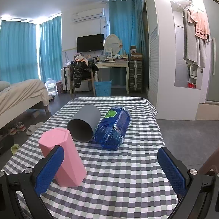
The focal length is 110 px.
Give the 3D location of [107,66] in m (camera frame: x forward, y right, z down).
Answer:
(2.348, -0.038, -0.923)

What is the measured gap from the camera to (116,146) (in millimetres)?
249

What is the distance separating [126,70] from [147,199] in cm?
265.9

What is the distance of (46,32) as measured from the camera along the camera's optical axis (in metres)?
2.69

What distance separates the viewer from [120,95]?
2.37 m

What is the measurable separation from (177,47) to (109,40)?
1.89 metres

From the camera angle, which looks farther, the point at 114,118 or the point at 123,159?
the point at 114,118

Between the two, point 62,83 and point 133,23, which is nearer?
point 133,23

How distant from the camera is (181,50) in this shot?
38.94 inches

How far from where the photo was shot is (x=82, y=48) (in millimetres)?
2630

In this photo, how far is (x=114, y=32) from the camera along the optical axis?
7.738 feet

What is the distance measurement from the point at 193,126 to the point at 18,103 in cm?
224.4

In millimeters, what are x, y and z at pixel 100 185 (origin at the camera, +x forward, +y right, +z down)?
(168, -17, 133)

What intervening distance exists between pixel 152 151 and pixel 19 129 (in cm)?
165.1

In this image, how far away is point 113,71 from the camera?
270.3 cm

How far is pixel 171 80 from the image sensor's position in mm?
1133

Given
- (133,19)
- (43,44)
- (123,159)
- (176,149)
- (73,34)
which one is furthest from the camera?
(43,44)
